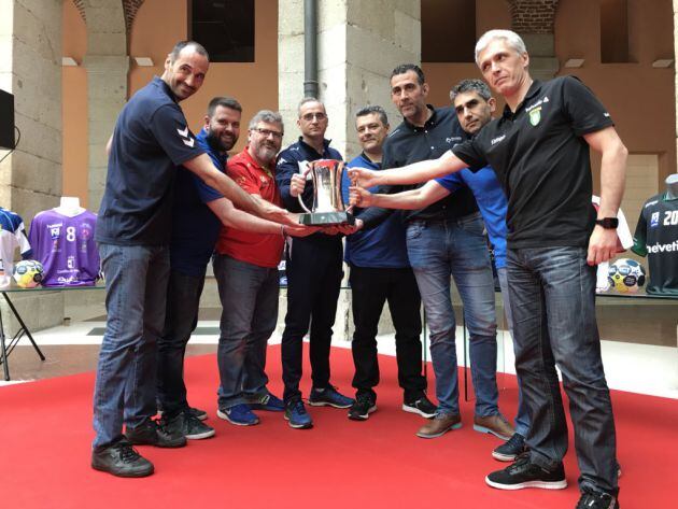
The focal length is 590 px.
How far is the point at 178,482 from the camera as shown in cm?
257

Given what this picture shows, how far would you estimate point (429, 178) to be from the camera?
9.77 ft

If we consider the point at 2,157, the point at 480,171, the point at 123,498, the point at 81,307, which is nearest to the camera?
the point at 123,498

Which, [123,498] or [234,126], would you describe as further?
[234,126]

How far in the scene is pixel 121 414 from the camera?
277 cm

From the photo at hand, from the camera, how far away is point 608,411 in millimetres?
2215

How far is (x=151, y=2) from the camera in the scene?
12.7 m

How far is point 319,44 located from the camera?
7148mm

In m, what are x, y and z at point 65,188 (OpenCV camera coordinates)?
(-5.81, -1.39, 12.46)

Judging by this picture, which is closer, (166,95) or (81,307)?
(166,95)

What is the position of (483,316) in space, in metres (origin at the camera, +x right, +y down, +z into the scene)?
(0.80, 0.34, 3.24)

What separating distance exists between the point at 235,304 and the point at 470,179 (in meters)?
1.52

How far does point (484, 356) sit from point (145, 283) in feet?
6.03

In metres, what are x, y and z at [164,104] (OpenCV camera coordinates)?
(-0.80, -0.69, 2.69)

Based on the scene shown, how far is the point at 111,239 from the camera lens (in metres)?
2.76

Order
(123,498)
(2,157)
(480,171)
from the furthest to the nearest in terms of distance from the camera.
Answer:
(2,157), (480,171), (123,498)

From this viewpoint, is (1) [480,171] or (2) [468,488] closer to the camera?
(2) [468,488]

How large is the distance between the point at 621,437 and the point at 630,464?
46cm

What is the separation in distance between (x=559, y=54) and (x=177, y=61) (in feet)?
38.6

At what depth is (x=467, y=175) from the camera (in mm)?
3162

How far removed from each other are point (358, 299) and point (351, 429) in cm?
81

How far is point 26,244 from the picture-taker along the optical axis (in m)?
5.77

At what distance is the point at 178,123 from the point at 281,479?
1673 mm
